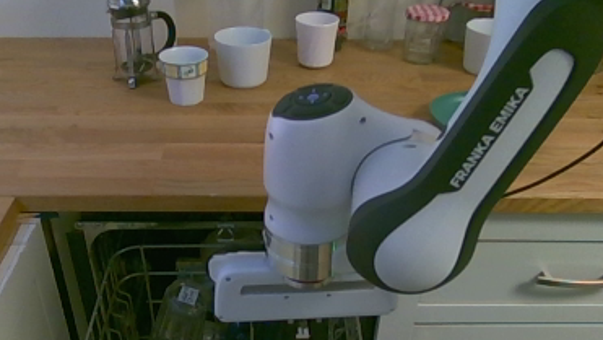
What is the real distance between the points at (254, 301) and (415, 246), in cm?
23.7
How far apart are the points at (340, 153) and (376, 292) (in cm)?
18.8
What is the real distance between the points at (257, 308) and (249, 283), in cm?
3.4
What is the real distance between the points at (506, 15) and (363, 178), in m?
0.172
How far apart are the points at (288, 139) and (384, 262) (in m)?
0.136
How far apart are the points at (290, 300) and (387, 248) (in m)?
0.206
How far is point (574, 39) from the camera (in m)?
0.417
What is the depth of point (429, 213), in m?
0.485
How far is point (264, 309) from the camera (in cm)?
69.7
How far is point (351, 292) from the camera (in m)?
0.684
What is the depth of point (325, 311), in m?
0.701
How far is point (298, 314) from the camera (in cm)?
70.3
